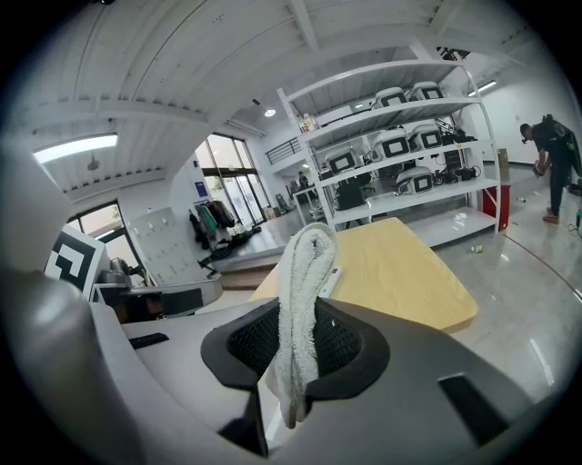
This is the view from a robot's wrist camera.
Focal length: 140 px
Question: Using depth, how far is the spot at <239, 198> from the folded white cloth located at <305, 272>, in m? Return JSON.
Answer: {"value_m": 5.70}

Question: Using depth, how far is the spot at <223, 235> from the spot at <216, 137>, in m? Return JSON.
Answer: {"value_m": 4.20}

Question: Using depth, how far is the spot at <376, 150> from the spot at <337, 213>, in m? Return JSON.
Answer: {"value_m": 0.70}

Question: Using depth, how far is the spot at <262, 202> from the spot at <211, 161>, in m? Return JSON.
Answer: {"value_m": 2.90}

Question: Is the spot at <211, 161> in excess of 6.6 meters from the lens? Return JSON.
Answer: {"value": false}

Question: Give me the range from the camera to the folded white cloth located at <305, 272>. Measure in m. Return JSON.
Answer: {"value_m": 0.10}

